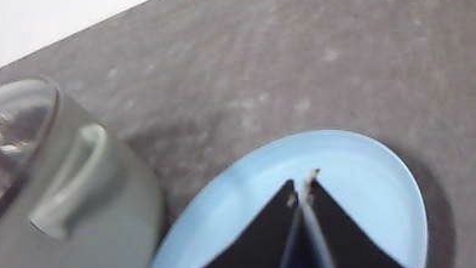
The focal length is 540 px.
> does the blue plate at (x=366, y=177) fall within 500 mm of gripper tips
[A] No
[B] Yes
[B] Yes
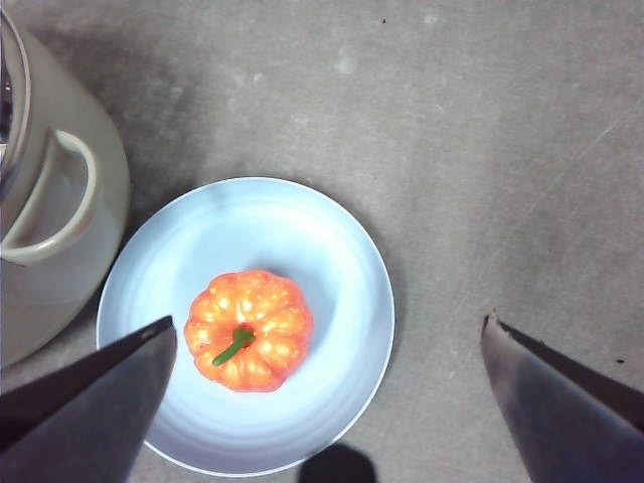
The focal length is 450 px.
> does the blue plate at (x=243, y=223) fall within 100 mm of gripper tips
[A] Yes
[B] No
[B] No
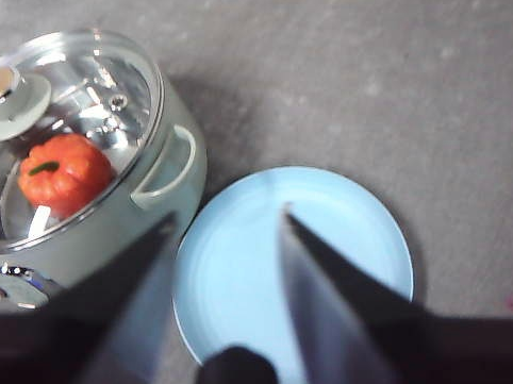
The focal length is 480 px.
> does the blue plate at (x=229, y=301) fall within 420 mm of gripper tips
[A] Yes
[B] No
[A] Yes
